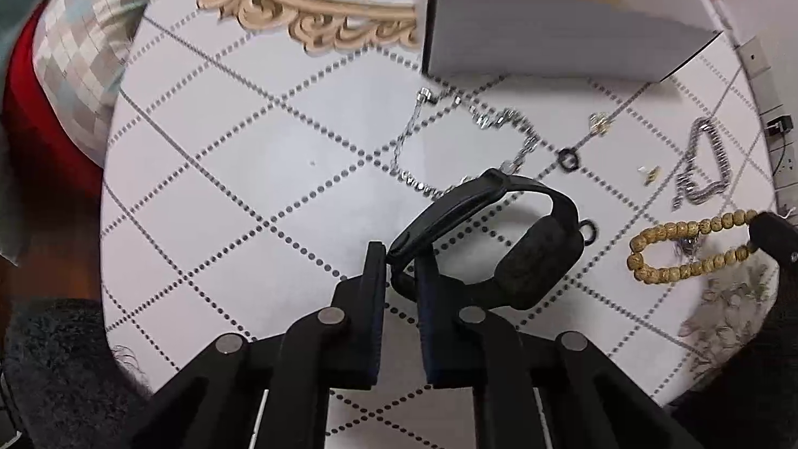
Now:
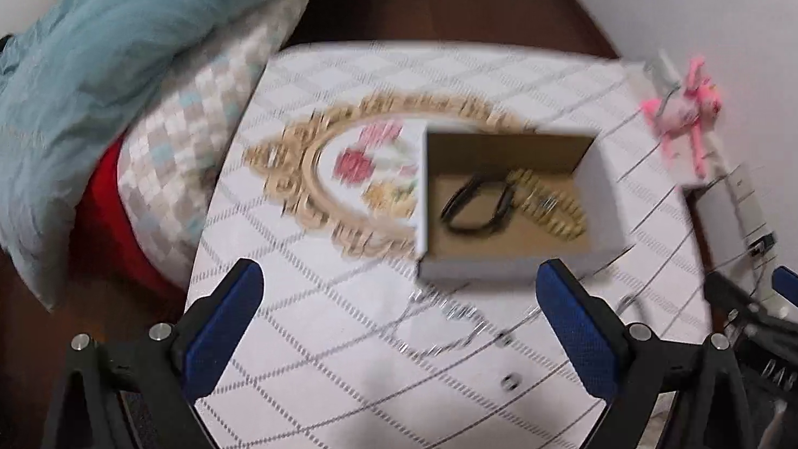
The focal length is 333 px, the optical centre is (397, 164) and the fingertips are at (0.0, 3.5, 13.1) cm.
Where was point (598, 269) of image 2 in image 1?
[663, 77]
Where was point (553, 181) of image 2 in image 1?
out of view
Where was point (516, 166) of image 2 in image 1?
out of view
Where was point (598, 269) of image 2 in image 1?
[664, 77]
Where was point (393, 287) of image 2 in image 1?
[388, 85]
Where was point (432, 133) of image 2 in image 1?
out of view
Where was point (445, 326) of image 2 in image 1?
[478, 137]
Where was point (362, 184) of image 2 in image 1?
out of view
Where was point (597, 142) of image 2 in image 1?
out of view
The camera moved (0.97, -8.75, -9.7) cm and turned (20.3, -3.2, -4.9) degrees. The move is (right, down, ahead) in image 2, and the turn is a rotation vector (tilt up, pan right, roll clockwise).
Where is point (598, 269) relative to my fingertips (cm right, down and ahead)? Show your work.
Same point in image 1: (663, 77)
Lens distortion: too large to triangulate
Depth by eye ≈ 26.1 cm
Right of the camera ≈ 18.9 cm
Down from the camera ≈ 10.0 cm
Offset = (right, down, depth) - fingertips = (18.9, 10.0, 26.1) - (0.0, 3.5, 13.1) = (18.9, 6.5, 13.0) cm
Between the fingers? no
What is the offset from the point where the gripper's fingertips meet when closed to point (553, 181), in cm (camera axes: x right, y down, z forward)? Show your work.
Same point in image 1: out of view, so can't triangulate
Depth by eye ≈ 33.4 cm
Right of the camera ≈ 17.0 cm
Down from the camera ≈ 1.9 cm
Offset = (right, down, depth) - fingertips = (17.0, 1.9, 33.4) - (0.0, 3.5, 13.1) = (17.0, -1.6, 20.3) cm
Between the fingers? no
